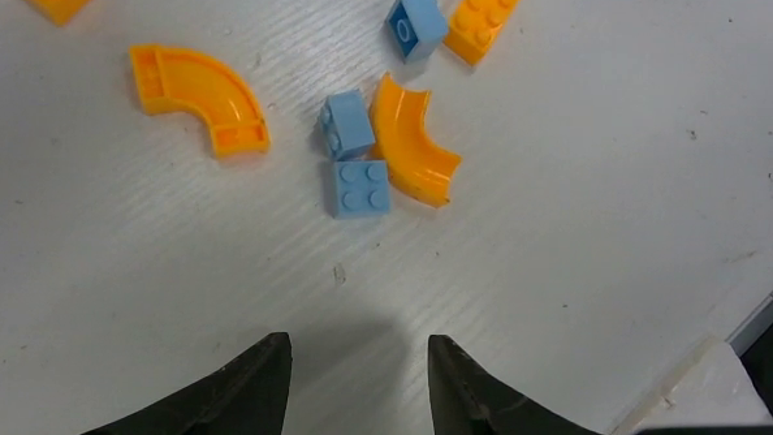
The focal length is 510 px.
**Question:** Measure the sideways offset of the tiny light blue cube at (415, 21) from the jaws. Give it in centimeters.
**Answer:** Right by 1.5 centimeters.

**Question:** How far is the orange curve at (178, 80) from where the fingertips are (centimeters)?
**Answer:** 9.2 centimeters.

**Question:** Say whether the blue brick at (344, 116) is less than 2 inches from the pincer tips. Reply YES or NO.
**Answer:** NO.

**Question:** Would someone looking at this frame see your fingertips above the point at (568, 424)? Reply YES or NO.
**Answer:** YES.

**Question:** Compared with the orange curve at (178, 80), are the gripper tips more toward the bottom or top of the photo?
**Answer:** Bottom.

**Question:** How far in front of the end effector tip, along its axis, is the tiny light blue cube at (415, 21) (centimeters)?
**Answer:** 7.6 centimeters.

